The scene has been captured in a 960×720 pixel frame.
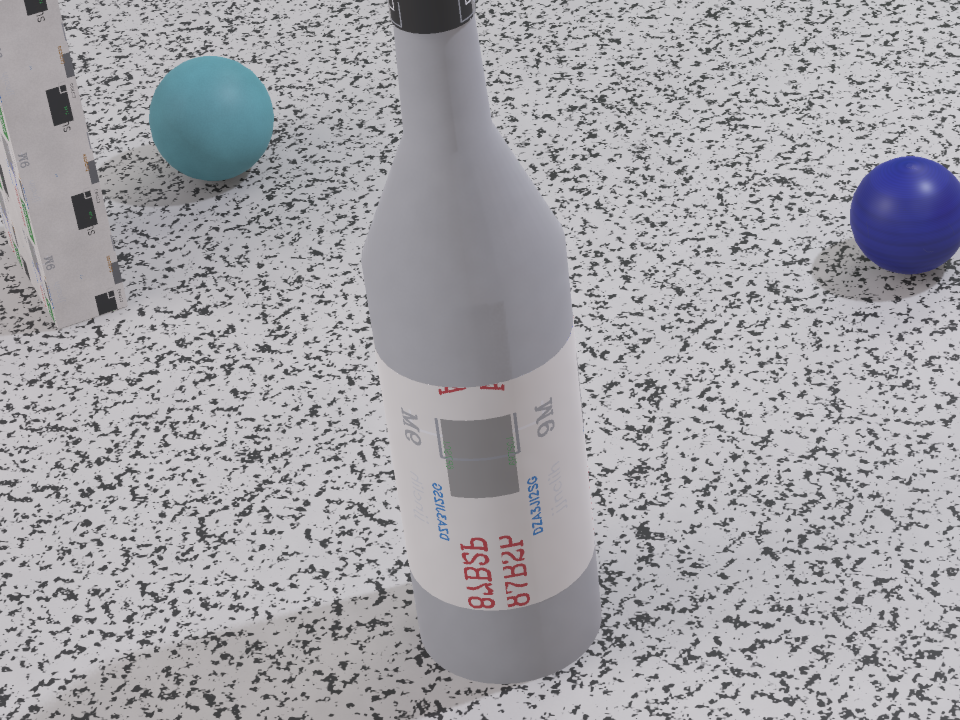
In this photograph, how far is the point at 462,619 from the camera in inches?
37.55

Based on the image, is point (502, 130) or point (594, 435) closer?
point (594, 435)

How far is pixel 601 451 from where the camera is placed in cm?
108.4

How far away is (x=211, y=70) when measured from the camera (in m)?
1.269

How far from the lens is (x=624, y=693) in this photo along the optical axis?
95.8cm

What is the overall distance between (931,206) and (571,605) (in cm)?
29.9

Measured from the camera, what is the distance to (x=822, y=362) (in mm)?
1120

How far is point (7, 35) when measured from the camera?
1.112 m

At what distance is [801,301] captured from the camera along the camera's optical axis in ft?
3.808

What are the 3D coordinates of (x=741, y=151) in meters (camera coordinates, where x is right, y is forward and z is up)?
(0.138, 1.276, 0.110)

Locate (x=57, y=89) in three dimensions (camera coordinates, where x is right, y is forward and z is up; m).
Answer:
(-0.199, 1.137, 0.128)

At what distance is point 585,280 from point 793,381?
0.134 meters

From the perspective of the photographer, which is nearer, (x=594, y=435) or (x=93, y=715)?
(x=93, y=715)

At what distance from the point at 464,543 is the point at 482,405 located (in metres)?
0.068

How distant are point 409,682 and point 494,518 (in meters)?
0.097

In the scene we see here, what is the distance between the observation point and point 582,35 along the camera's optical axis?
1.395 m

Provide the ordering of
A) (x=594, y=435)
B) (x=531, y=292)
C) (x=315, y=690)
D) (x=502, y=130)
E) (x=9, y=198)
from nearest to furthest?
(x=531, y=292)
(x=315, y=690)
(x=594, y=435)
(x=9, y=198)
(x=502, y=130)
